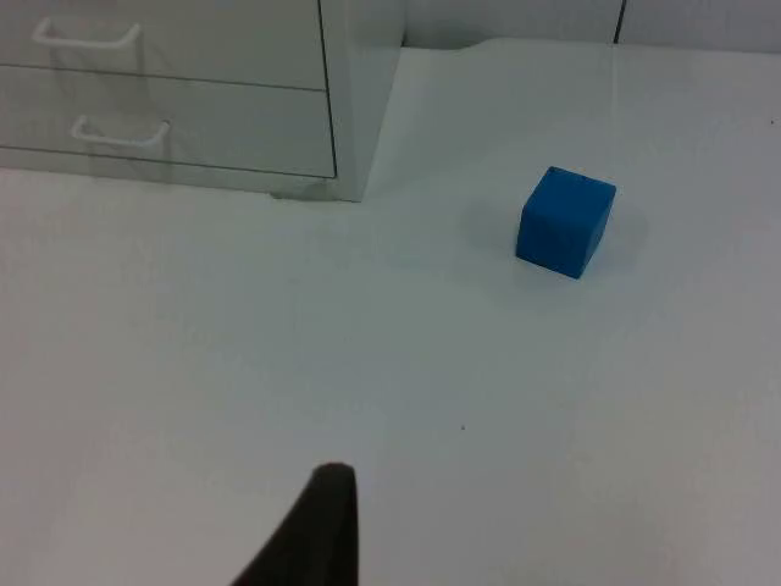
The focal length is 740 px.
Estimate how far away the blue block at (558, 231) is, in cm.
50.1
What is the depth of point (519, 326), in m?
0.495
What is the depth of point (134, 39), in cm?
49.5
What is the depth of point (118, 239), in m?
0.552
